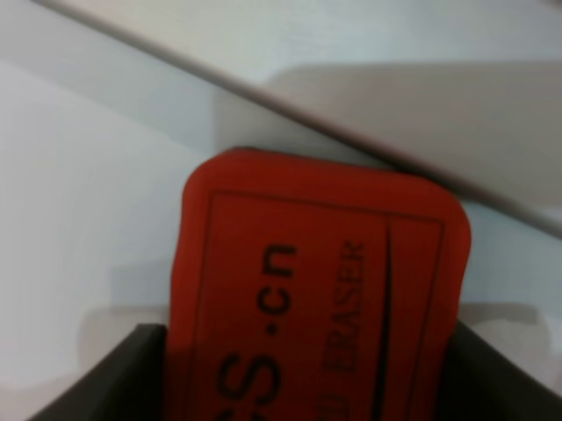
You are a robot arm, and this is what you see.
how far away is the eraser at [316, 290] from the camera in this shot Approx. 102 mm
how far away is the silver strip at [369, 141] from the camera in this shot Approx. 119 mm
how far away is pixel [418, 117] from the camera in this shot Approx. 117 mm
how far away is pixel [120, 71] from the camera in this shot Approx. 117 mm
how far away is pixel [68, 89] from the camera in this shot Approx. 118 mm
